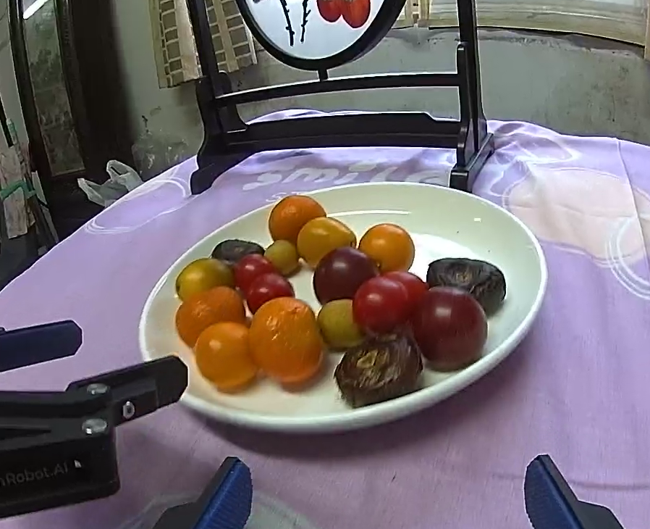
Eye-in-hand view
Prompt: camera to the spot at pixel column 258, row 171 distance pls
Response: 22.5 in.

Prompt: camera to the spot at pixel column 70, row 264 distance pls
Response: 17.6 in.

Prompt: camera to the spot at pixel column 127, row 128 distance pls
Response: 60.8 in.

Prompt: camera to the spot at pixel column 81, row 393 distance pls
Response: 4.3 in.

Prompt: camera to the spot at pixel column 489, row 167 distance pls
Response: 17.7 in.

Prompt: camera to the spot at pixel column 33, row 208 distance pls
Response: 64.0 in.

